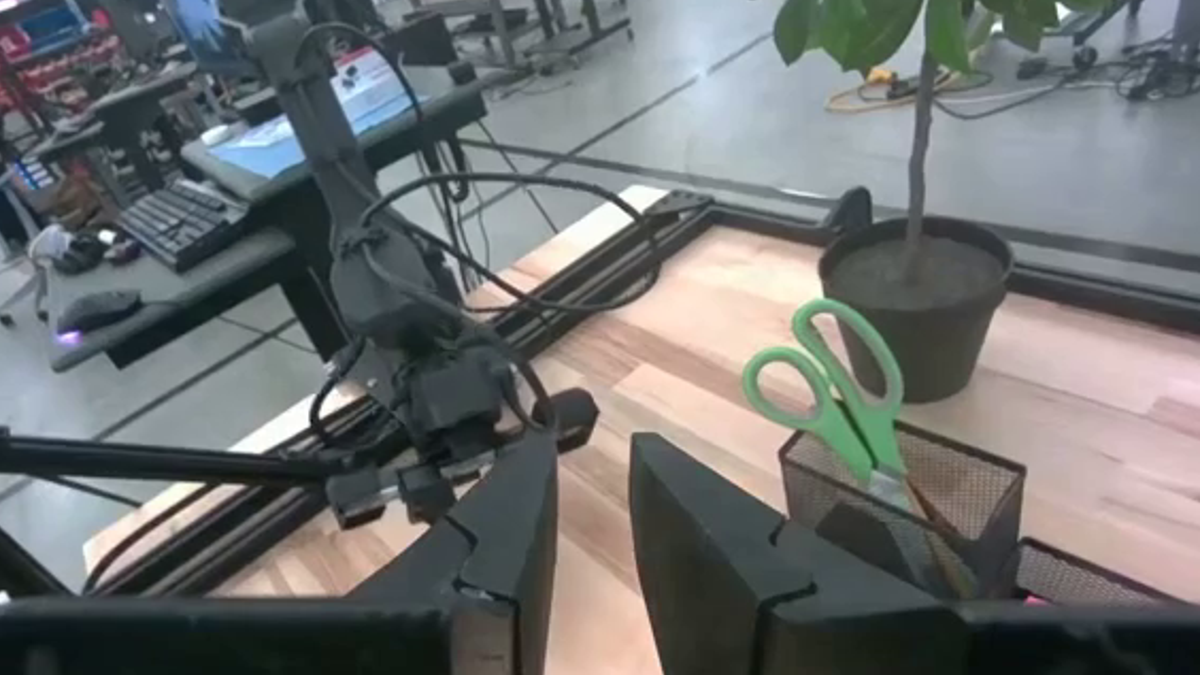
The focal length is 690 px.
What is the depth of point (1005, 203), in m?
2.225
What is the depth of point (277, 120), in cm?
128.5
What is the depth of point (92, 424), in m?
2.649
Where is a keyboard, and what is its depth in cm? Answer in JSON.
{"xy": [181, 220], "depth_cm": 113.8}
